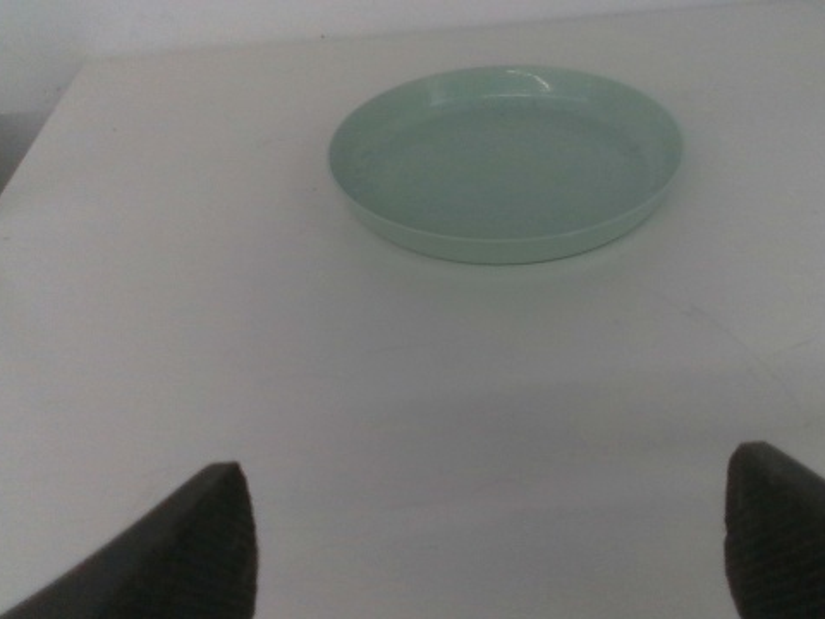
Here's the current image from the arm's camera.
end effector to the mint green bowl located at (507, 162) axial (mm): 331
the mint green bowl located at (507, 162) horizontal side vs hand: right
